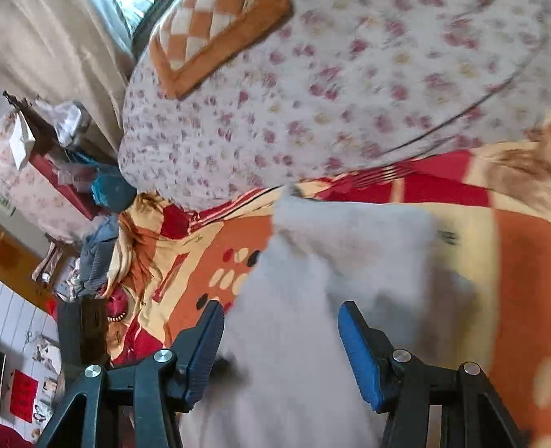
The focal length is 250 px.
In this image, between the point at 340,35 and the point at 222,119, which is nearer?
the point at 340,35

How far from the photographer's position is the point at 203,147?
604mm

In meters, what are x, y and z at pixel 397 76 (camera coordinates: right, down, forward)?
(0.182, -0.226, 0.298)

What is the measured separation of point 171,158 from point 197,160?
0.138m

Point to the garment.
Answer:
(314, 321)

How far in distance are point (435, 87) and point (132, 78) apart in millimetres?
809

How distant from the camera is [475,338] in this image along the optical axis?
13.8 centimetres

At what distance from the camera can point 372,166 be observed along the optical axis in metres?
0.379

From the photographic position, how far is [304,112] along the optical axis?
0.410 meters

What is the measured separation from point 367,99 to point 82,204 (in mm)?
1234

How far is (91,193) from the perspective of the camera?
38.13 inches

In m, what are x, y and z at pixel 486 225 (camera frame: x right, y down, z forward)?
(0.226, -0.003, 0.198)

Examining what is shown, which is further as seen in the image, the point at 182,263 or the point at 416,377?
the point at 182,263

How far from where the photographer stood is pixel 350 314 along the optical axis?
0.103 meters

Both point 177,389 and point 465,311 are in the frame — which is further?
point 465,311

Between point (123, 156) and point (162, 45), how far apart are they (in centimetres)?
54.2

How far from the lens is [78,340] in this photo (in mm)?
163

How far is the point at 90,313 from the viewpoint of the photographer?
7.87 inches
